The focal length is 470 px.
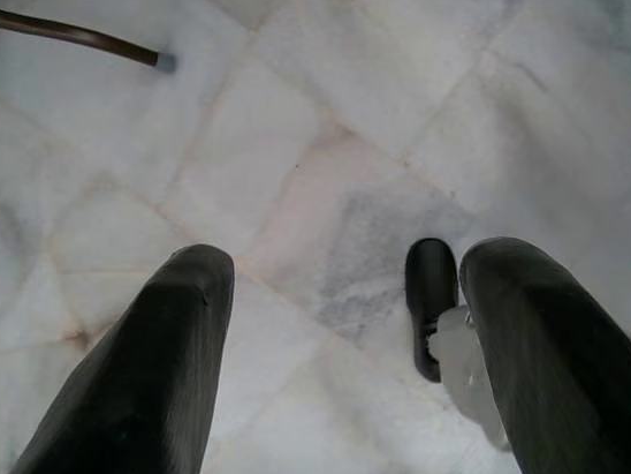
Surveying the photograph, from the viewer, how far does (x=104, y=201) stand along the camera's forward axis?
26.59 inches

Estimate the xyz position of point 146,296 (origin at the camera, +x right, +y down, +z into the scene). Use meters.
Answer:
(-0.026, 0.009, 0.074)

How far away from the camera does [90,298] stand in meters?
0.69

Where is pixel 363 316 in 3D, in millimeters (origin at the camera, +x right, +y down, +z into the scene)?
(67, 110, 649)

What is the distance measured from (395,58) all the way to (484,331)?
2.000ft

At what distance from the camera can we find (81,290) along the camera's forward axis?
27.02 inches

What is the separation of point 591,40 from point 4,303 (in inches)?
35.91

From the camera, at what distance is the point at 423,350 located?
0.62 m

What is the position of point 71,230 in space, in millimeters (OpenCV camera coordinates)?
(-353, -10, 683)

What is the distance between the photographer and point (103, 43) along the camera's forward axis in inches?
23.09

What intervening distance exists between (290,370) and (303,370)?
0.02 metres

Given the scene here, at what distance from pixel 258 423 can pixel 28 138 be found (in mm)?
529

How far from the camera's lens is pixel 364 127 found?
0.64 meters

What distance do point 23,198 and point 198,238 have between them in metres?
0.27

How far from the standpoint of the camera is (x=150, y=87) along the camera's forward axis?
2.170 feet

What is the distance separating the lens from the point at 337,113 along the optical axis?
2.115 ft

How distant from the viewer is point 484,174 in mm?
634

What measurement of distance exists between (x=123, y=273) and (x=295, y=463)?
0.36m
